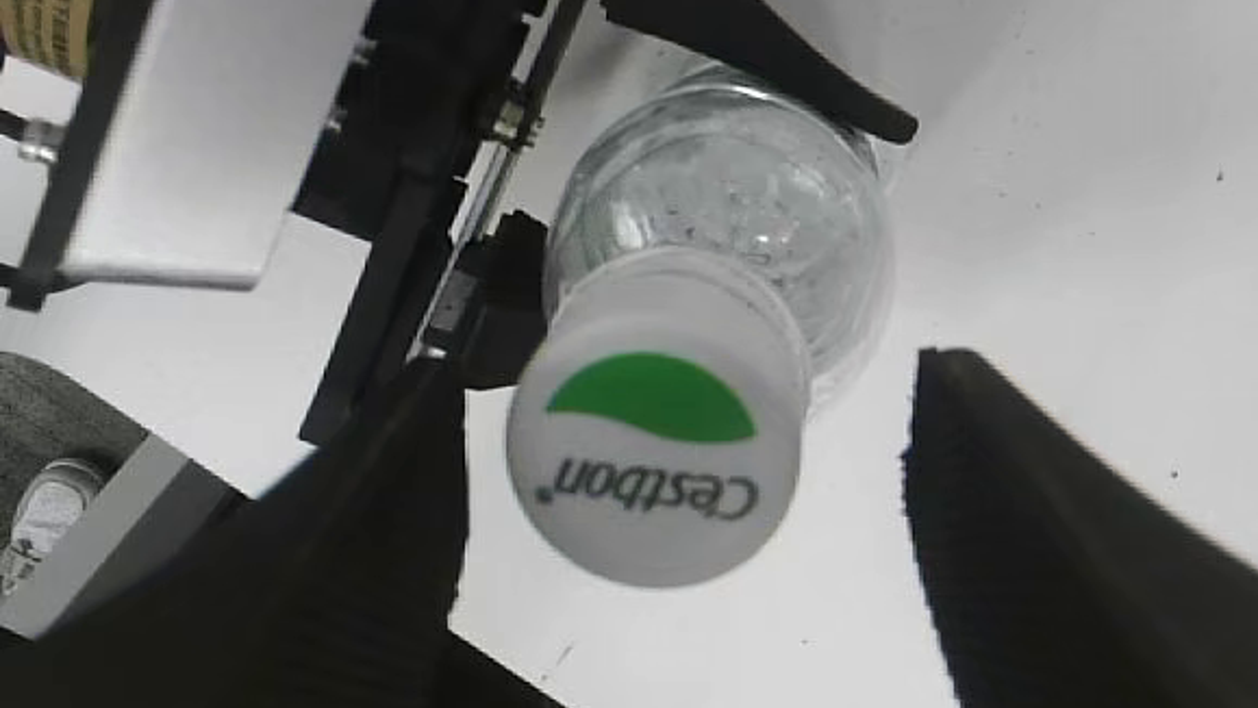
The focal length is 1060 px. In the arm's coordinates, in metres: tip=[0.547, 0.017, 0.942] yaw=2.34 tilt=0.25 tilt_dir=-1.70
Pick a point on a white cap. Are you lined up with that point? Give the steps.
White cap: at (655, 446)
Where the gripper would land: (690, 432)
Error right in the picture ~ -0.002 m
Error up in the picture ~ 0.005 m
Picture right, in the arm's axes = (cos(yaw), sin(yaw)) = (cos(2.34), sin(2.34)) = (-0.696, 0.718)
Picture up, in the arm's axes = (-sin(yaw), cos(yaw)) = (-0.718, -0.696)
Move = error right * picture right + error up * picture up = -0.002 * (-0.696, 0.718) + 0.005 * (-0.718, -0.696) = (-0.002, -0.005) m
Target = tip + move = (0.547, 0.017) + (-0.002, -0.005) = (0.545, 0.012) m
Length of the move = sqrt((-0.002)**2 + (-0.005)**2) = 0.005 m
Lined up (within 0.02 m)? 0.005 < 0.02, so yes
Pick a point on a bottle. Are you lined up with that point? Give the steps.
Bottle: at (752, 194)
Where the gripper would land: (690, 432)
Error right in the picture ~ 0.003 m
Error up in the picture ~ 0.017 m
Picture right, in the arm's axes = (cos(yaw), sin(yaw)) = (cos(2.34), sin(2.34)) = (-0.696, 0.718)
Picture up, in the arm's axes = (-sin(yaw), cos(yaw)) = (-0.718, -0.696)
Move = error right * picture right + error up * picture up = 0.003 * (-0.696, 0.718) + 0.017 * (-0.718, -0.696) = (-0.014, -0.010) m
Target = tip + move = (0.547, 0.017) + (-0.014, -0.010) = (0.533, 0.007) m
Length of the move = sqrt((-0.014)**2 + (-0.010)**2) = 0.017 m
Lined up (within 0.02 m)? 0.017 < 0.02, so yes
